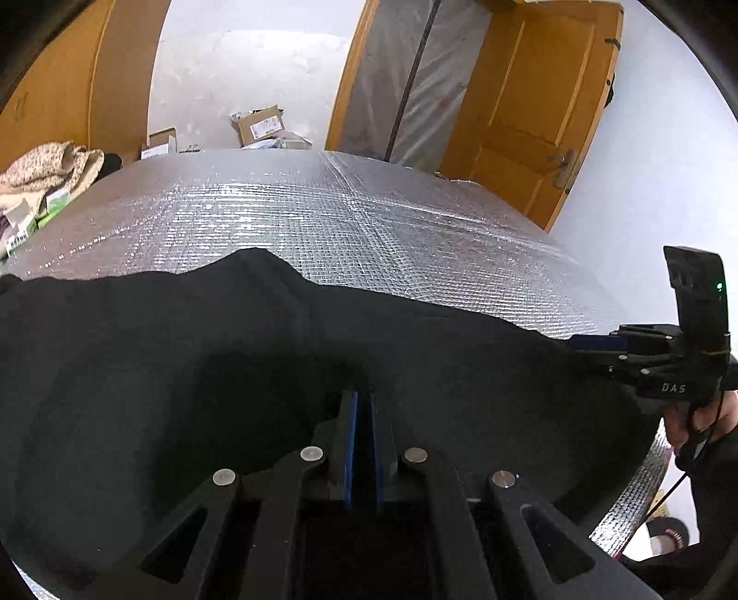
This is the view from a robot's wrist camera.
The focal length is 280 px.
Compute the depth of the black garment at (x=185, y=360) in camera coordinates. Answer in cm. Just the number. -> 11.2
I'm trying to figure out if the surface at (x=267, y=417) or the surface at (x=429, y=375) is closer to the camera. Which? -> surface at (x=267, y=417)
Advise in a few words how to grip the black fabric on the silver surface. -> Pinch a raised fold gently.
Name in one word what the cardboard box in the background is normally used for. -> Packaging
how far the black garment at (x=185, y=360) from the surface at (x=245, y=429)
Answer in cm. Just the number. -> 4.5
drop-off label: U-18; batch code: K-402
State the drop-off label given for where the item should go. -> U-18
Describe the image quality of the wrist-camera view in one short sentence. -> The view is bright and fairly clear, with wide-angle distortion and dark corners.
Please tell me the depth of the surface at (x=180, y=363) as seen from the camera. Answer in cm. Just the number. -> 11.0
